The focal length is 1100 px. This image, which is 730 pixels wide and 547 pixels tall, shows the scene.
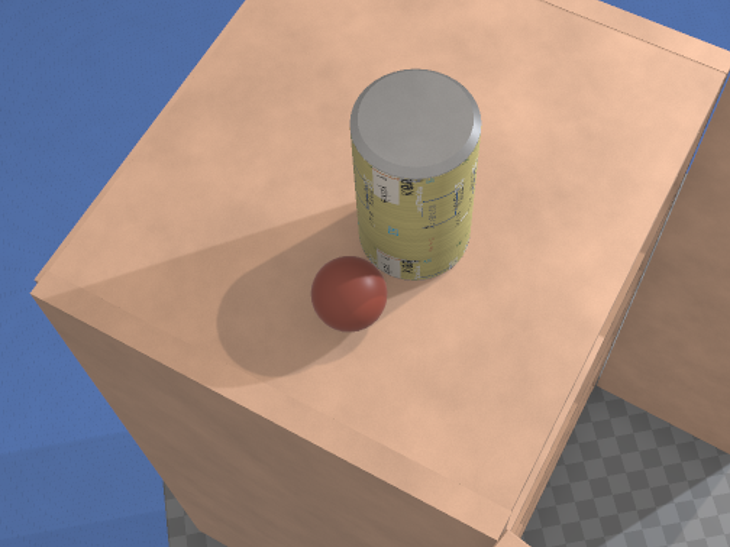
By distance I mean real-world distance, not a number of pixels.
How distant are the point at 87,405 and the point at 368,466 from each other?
1704mm

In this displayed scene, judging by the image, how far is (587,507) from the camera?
3.842 feet

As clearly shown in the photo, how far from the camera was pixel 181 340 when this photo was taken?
2.073 ft

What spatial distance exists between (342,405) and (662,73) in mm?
300

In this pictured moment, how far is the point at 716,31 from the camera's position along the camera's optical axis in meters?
2.555

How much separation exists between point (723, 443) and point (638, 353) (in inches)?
6.29

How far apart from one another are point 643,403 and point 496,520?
0.661 metres

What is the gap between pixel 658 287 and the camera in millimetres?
982

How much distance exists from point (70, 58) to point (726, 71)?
2128 mm

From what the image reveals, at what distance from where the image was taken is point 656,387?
114.9cm

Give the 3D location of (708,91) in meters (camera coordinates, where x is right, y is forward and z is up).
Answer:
(0.218, 0.696, 0.115)

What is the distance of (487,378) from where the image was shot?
0.616 metres

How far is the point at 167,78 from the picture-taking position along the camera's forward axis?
8.359 ft

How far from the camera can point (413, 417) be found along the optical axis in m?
0.607

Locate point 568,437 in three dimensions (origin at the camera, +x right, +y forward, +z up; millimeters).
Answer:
(219, 1187, -176)

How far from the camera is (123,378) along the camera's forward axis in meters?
0.715

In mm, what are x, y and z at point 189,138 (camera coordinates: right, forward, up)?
(-111, 694, 85)
